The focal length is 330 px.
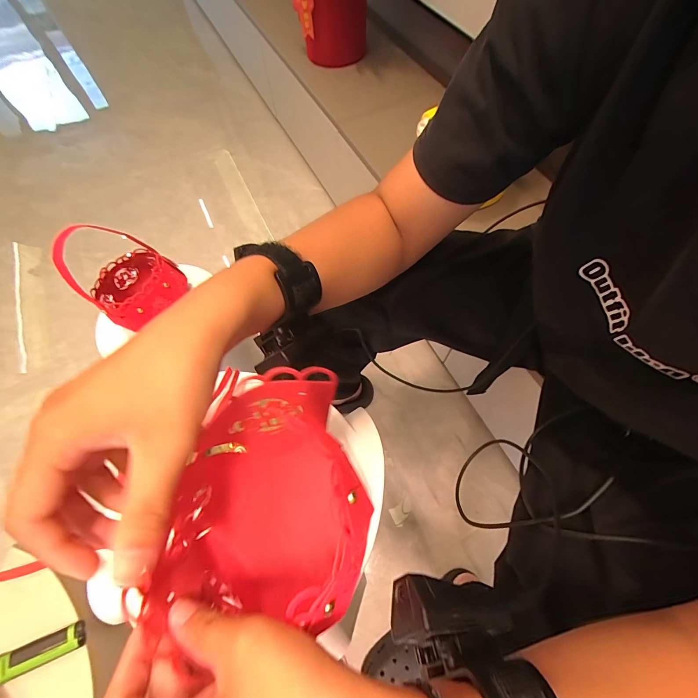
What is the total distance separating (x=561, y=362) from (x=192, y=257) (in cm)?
100.2

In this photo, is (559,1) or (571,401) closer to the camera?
(559,1)

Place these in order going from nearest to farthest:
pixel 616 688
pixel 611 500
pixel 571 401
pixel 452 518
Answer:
pixel 616 688
pixel 611 500
pixel 571 401
pixel 452 518

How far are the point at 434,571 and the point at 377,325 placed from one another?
0.53m

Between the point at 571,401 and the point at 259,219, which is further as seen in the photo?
the point at 259,219

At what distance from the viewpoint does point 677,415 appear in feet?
0.76

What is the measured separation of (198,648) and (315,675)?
61 mm

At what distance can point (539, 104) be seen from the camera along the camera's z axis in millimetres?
199

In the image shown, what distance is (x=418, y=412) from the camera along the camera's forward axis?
80.3 centimetres

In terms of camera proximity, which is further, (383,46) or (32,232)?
(32,232)

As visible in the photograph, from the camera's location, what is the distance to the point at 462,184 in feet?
0.83

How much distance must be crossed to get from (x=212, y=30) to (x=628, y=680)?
225.6 centimetres

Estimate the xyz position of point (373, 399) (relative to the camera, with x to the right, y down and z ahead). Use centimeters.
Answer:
(6.0, 12.3, 81.1)

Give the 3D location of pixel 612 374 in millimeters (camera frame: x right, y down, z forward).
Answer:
(210, 20, 266)

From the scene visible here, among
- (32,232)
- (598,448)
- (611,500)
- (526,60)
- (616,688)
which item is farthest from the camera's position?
(32,232)

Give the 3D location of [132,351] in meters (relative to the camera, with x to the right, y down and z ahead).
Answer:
(-0.105, 0.001, 0.162)

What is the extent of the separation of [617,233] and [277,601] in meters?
0.34

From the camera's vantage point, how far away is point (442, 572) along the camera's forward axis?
0.65m

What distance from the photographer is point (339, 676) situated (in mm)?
141

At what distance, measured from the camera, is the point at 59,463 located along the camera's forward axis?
0.15 m

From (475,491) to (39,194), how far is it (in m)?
1.63

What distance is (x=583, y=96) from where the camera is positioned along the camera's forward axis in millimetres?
188

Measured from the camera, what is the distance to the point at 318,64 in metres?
0.90
